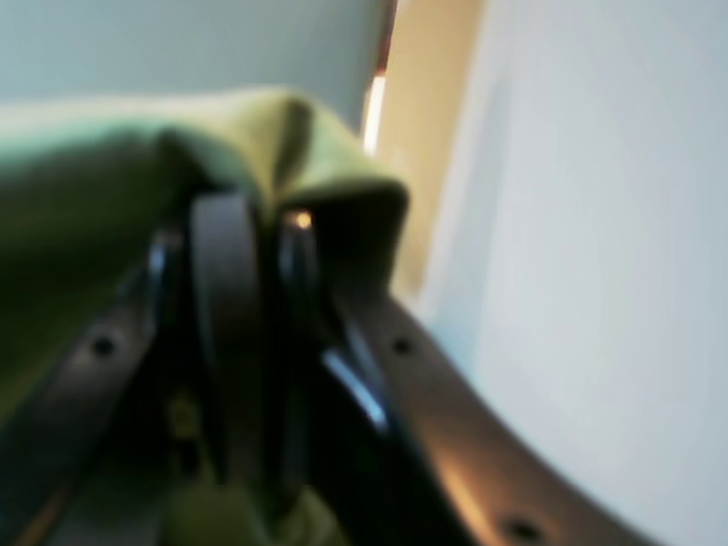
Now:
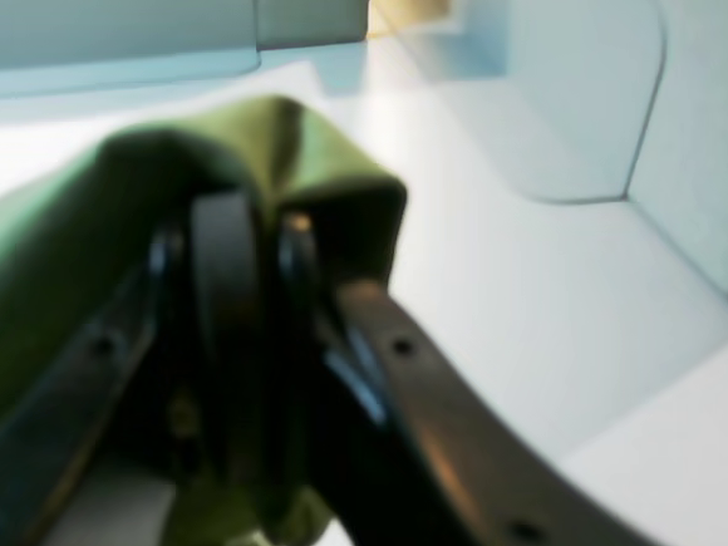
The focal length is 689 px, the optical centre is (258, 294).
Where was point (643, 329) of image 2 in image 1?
out of view
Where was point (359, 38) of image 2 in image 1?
hidden
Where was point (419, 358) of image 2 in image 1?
on the gripper
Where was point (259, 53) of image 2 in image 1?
hidden
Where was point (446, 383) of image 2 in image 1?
on the gripper
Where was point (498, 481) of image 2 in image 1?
on the gripper
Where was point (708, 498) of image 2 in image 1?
out of view
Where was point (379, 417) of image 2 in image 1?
on the gripper
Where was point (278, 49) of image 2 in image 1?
hidden
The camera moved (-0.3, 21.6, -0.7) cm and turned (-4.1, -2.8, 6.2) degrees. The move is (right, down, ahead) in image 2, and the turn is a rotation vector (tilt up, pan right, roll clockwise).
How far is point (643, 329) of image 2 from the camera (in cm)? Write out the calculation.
Match in image 1: out of view, so can't triangulate
Depth by eye: about 30.9 cm
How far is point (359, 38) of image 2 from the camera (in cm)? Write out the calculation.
Match in image 1: hidden, so can't triangulate
Depth by eye: about 64.3 cm
